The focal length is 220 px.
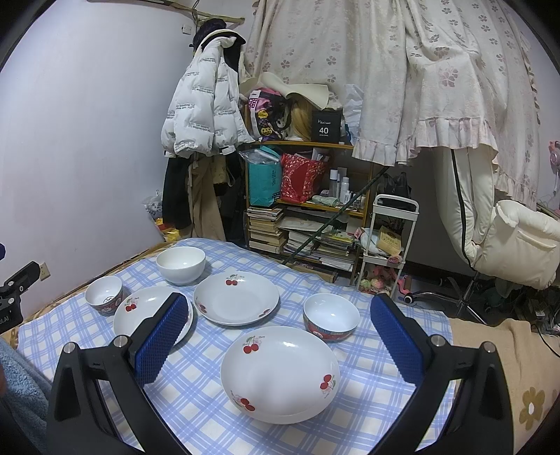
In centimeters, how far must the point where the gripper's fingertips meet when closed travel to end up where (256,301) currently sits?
36.2

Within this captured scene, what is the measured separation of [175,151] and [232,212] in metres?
0.588

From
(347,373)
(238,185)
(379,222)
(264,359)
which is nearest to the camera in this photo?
(347,373)

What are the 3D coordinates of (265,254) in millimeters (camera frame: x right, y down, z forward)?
(-89, 142, 1335)

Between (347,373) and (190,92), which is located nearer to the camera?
(347,373)

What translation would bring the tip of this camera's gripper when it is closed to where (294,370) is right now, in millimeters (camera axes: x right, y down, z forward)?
(25, 196, 181)

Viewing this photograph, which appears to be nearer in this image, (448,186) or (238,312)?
(238,312)

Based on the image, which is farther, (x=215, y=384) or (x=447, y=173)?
(x=447, y=173)

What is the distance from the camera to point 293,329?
36.2 centimetres

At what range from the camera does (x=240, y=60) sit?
1.010 m

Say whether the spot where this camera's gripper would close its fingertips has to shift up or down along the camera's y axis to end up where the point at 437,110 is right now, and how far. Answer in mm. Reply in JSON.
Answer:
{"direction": "up", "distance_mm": 427}

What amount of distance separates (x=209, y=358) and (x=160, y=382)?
4.06 inches

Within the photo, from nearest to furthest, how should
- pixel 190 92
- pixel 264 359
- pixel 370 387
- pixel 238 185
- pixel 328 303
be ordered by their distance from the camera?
pixel 370 387 → pixel 264 359 → pixel 328 303 → pixel 190 92 → pixel 238 185

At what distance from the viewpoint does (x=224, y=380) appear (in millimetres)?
265

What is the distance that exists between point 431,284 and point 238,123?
148.0cm

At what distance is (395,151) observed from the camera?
2.499ft

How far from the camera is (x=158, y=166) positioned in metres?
1.241

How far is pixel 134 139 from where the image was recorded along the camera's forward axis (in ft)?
3.397

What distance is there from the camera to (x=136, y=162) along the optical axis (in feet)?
3.604

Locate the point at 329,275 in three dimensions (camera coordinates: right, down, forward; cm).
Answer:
(28.7, 24.7, 119.6)

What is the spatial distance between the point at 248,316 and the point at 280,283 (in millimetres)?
132

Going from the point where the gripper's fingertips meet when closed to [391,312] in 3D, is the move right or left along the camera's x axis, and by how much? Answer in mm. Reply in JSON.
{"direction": "right", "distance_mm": 50}

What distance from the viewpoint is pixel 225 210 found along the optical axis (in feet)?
4.366

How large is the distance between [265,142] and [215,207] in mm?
480

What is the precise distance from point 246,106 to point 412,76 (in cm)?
85.7

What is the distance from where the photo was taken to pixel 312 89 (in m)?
1.060

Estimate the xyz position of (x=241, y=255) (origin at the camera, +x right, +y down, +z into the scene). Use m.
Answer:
(-0.115, 0.072, 0.650)
